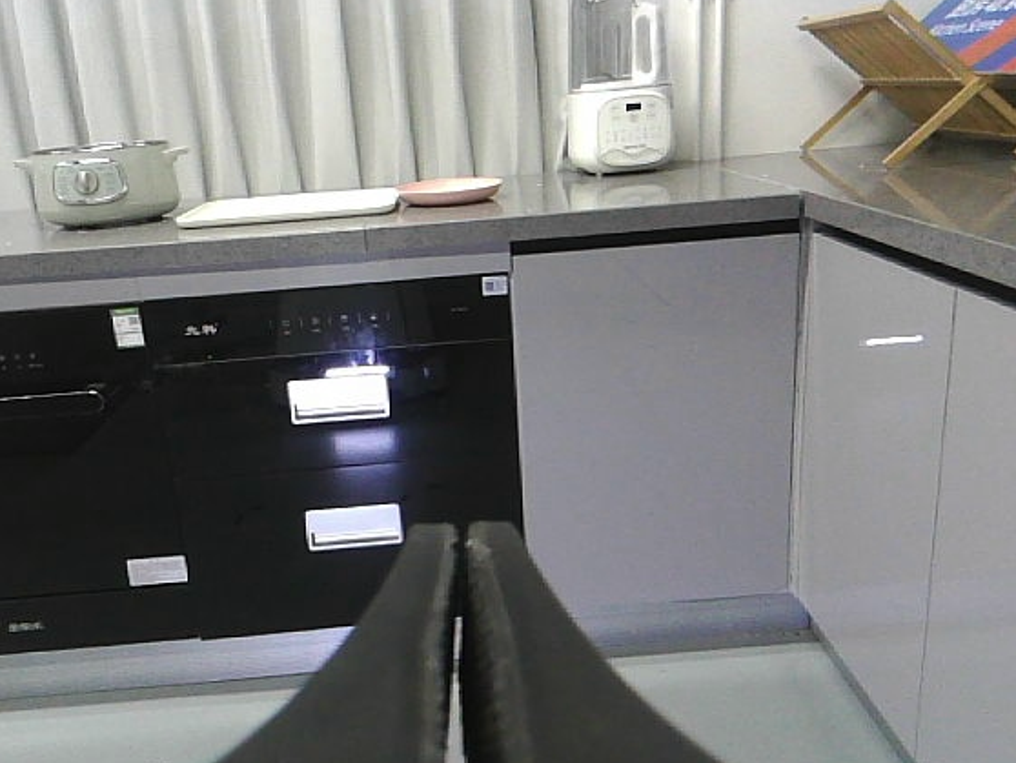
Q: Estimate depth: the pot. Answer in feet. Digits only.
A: 5
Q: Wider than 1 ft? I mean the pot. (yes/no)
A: no
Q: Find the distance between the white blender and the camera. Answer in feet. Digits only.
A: 6
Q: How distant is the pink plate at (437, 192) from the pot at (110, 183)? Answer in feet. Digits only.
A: 2
